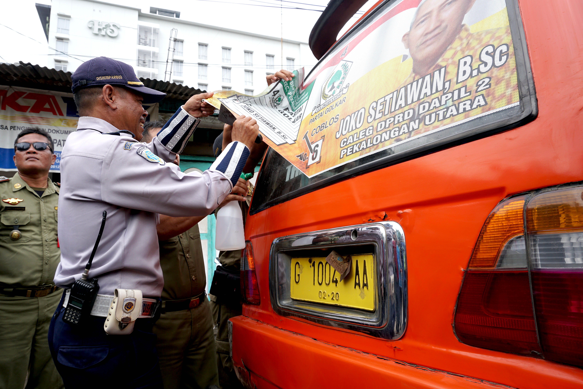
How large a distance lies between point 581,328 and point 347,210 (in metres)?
0.66

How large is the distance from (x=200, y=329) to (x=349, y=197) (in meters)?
1.54

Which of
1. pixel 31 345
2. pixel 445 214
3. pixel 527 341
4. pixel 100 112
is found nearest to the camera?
pixel 527 341

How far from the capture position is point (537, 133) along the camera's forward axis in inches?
28.7

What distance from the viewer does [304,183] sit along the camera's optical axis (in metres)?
1.47

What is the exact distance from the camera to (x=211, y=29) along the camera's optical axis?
133 ft

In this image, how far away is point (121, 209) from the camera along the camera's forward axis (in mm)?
1371

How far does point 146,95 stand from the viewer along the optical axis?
5.55 ft

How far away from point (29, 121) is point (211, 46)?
1550 inches

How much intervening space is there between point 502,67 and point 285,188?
1.03 metres

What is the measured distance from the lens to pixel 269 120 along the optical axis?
162 centimetres

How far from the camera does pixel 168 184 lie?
4.35 ft

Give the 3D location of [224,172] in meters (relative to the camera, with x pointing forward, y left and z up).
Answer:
(1.43, 0.28, 0.09)

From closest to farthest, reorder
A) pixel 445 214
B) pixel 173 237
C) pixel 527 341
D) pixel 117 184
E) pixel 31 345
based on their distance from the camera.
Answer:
pixel 527 341
pixel 445 214
pixel 117 184
pixel 173 237
pixel 31 345

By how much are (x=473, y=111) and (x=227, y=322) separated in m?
2.43

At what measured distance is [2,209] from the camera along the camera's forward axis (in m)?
2.91

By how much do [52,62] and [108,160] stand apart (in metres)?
44.1

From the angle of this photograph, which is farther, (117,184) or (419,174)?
(117,184)

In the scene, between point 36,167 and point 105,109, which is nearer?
point 105,109

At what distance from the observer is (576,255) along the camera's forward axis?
64cm

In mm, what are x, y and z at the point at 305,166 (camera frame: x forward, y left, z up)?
(1340, -56, 110)

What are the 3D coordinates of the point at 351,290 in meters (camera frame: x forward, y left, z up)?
(1.17, -0.20, -0.33)

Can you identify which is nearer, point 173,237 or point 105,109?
point 105,109
